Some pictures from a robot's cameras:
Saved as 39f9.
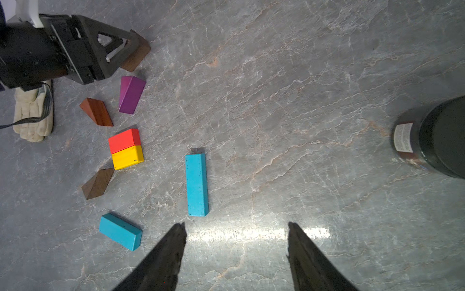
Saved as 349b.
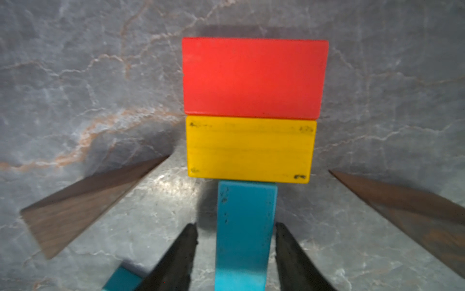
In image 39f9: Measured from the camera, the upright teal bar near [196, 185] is 10.0 in away.
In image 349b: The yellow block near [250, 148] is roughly 1.1 in across.
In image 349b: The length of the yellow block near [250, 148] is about 2.3 in.
